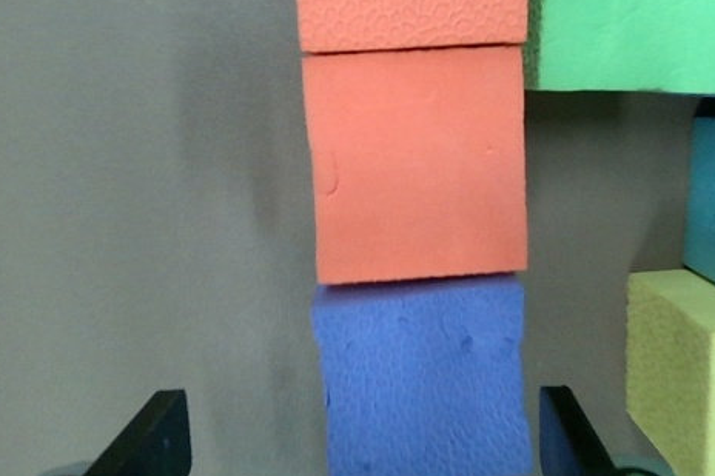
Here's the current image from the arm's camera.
Operator: What's the orange cube at (416, 131)'s width?
a) 2.2 inches b) 3.6 inches
Robot: a)
Operator: Could you tell me how far apart the purple block at (419, 355) and the orange cube at (416, 131) really are?
a) 10.6 inches b) 2.4 inches c) 5.1 inches d) 1.2 inches
Robot: b)
Operator: Give the depth of the purple block at (419, 355) relative to the camera.
a) 4.1 inches b) 6.5 inches c) 10.4 inches
Robot: b)
